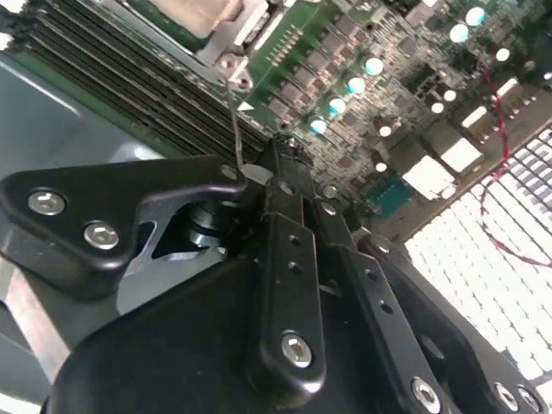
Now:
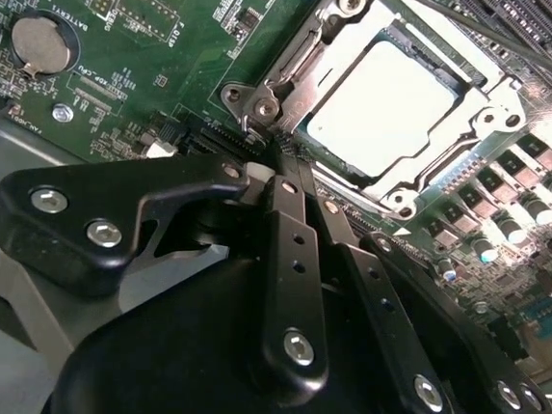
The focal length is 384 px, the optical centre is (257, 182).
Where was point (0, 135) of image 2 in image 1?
out of view
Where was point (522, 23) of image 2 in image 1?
out of view
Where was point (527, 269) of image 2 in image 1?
[362, 151]
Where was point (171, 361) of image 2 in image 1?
on the gripper
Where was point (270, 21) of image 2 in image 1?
out of view
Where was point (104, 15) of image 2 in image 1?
out of view
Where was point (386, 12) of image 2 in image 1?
out of view
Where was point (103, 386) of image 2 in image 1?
on the gripper
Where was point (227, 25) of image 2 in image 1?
out of view
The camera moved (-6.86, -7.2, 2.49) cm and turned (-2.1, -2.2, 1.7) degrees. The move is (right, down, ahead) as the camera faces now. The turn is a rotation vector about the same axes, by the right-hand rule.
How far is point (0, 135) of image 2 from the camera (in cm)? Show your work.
Same point in image 1: out of view, so can't triangulate
Estimated depth ≈ 15.1 cm
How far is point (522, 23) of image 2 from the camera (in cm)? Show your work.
Same point in image 1: out of view, so can't triangulate
Estimated depth ≈ 12.7 cm
